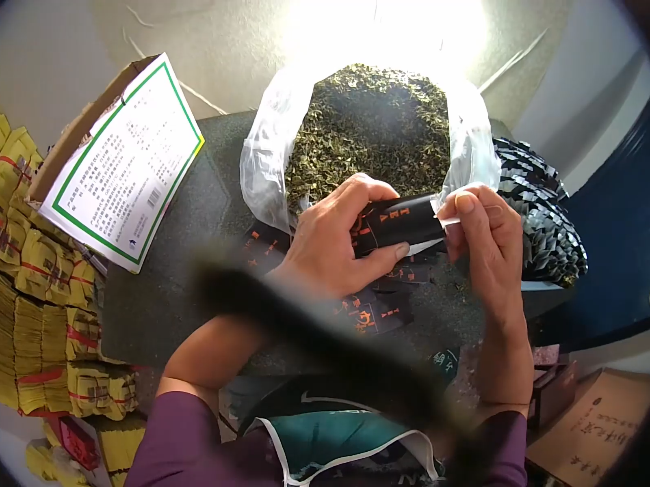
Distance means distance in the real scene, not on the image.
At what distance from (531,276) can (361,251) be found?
0.29 metres

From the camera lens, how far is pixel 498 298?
17.0 centimetres

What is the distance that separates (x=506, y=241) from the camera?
159 millimetres

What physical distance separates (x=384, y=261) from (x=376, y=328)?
0.654ft

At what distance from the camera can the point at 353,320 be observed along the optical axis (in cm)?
36.5

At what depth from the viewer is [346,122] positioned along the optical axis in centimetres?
38.1

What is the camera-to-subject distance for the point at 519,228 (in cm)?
15.7

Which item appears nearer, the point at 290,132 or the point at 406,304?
the point at 290,132

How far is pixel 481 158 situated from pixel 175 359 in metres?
0.49

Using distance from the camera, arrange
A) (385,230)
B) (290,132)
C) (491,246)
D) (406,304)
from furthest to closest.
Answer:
(406,304) → (290,132) → (385,230) → (491,246)

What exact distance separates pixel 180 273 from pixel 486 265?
1.441 feet

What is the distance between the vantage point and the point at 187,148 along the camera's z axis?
0.45 m

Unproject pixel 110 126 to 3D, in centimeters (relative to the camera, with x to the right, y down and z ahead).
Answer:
(-31.2, -16.9, 23.2)

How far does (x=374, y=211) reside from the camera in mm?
218

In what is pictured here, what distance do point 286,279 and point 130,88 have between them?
0.37 metres

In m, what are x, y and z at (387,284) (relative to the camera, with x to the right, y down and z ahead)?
(0.100, 0.066, 0.388)

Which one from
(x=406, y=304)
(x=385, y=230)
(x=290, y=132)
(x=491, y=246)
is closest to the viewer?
(x=491, y=246)

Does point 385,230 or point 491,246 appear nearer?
point 491,246

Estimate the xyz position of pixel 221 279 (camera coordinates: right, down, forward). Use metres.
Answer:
(-0.169, 0.060, 0.381)

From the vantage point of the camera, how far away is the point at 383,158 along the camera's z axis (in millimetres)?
394

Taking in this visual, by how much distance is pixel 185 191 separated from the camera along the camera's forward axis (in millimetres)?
459

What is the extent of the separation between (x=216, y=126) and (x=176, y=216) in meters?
0.27
